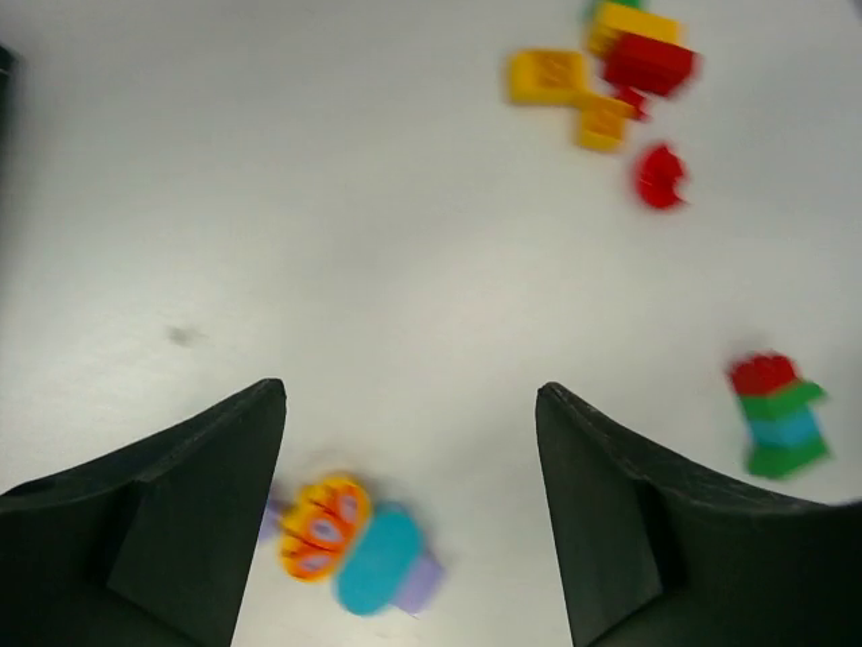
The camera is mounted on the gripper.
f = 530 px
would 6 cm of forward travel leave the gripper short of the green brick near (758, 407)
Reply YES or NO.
YES
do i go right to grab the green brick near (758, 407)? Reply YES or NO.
YES
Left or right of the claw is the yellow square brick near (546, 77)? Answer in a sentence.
Measured against the claw, the yellow square brick near (546, 77) lies right.
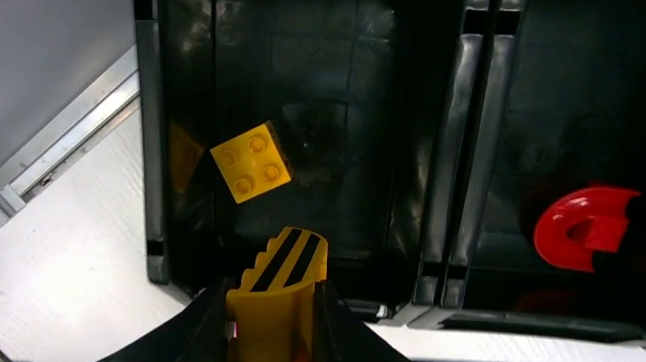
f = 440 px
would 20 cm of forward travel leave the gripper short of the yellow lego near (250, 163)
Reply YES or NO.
NO
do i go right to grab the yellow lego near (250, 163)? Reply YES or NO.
NO
